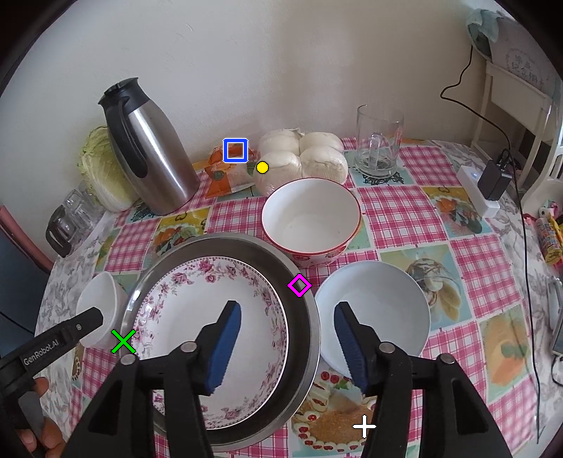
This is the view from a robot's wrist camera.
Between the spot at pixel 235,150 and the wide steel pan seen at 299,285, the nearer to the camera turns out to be the wide steel pan seen at 299,285.
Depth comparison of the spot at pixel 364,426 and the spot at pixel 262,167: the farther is the spot at pixel 262,167.
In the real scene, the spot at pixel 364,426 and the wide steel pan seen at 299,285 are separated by 16.8 cm, point to point.
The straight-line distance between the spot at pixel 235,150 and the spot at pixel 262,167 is 13.7 cm.
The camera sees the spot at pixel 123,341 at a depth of 18.3 cm.
